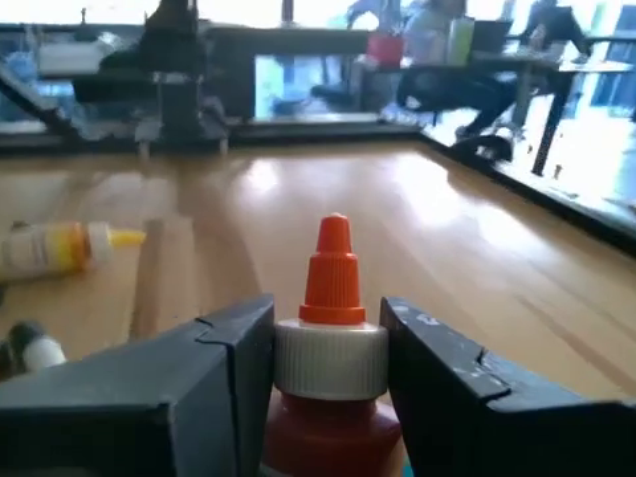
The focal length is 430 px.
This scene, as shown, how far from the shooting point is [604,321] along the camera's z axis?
308mm

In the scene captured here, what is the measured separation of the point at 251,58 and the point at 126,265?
769 millimetres

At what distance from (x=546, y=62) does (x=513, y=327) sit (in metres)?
2.789

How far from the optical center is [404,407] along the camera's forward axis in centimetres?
8.7

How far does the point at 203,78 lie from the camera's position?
57.5 centimetres

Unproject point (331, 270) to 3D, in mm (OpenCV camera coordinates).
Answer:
(3, 7, 99)

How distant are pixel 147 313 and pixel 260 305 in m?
0.212

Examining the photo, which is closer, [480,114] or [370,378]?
[370,378]

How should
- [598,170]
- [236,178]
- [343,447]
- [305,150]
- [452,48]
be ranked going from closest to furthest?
[343,447]
[236,178]
[305,150]
[452,48]
[598,170]

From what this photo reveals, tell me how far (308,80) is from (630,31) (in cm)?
311.9

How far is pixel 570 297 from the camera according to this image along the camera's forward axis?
33.2cm

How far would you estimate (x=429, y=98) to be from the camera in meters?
3.068

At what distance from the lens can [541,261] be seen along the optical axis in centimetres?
37.7

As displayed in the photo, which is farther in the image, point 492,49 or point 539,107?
point 539,107

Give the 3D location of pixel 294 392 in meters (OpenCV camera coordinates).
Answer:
(-0.005, 0.032, 0.088)

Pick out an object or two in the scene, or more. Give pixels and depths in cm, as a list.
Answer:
- orange-red pointed cap [333,284]: 9.8 cm

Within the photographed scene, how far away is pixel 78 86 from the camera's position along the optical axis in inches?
30.96

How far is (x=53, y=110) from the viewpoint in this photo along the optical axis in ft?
1.736
